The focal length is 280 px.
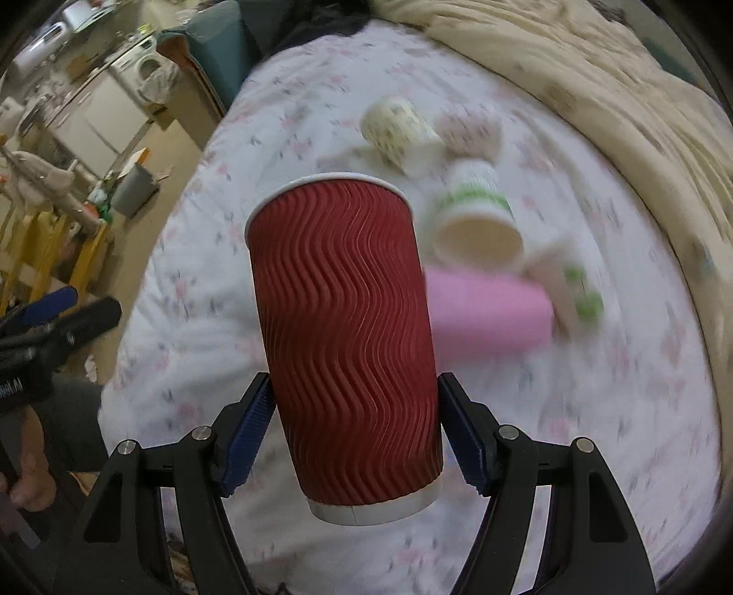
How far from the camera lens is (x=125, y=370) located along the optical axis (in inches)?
8.55

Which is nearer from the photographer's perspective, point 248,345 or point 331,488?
point 331,488

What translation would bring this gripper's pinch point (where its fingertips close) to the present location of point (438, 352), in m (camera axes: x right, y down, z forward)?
(0.051, -0.007, 0.040)

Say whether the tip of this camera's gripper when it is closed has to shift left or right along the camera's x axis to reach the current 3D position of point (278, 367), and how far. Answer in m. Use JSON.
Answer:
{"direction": "left", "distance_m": 0.029}

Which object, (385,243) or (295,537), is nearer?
(385,243)

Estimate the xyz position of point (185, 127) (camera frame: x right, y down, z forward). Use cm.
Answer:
(-56.7, -59.2, 67.8)

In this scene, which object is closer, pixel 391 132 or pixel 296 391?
pixel 296 391

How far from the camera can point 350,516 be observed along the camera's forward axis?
0.08 metres

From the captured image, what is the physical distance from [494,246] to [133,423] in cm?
36.2

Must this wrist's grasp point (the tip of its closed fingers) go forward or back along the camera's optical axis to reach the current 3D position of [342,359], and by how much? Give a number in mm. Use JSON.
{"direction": "back", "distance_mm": 39}

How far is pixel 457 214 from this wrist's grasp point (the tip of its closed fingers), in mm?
126

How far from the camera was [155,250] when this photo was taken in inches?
10.89

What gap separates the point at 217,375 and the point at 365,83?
0.45m

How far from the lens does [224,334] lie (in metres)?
0.24

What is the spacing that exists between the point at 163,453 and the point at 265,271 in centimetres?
7.5

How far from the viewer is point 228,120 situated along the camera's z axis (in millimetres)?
342

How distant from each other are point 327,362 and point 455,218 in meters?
0.14

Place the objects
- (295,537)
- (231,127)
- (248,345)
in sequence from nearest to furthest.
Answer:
(295,537)
(248,345)
(231,127)

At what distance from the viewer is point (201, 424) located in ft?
0.70

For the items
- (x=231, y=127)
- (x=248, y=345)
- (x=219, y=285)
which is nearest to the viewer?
(x=248, y=345)

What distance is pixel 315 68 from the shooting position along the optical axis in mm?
369

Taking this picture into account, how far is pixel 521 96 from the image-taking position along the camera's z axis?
0.948 ft

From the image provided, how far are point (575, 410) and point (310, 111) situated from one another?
46.5cm

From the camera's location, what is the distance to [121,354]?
0.746 feet

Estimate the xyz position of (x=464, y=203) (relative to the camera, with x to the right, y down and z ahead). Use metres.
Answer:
(0.076, -0.070, 0.176)

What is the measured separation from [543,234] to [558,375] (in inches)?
5.36

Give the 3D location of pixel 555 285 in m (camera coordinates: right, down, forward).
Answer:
(0.147, -0.014, 0.169)
